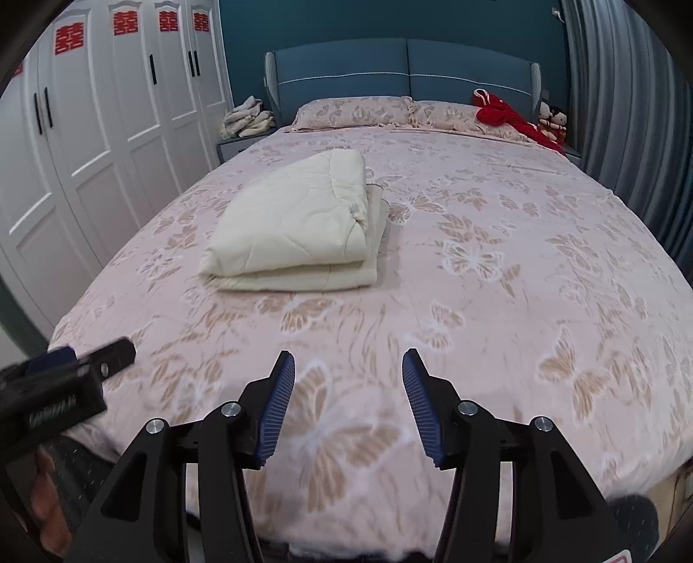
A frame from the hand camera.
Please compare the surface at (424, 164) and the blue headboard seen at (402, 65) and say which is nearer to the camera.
The surface at (424, 164).
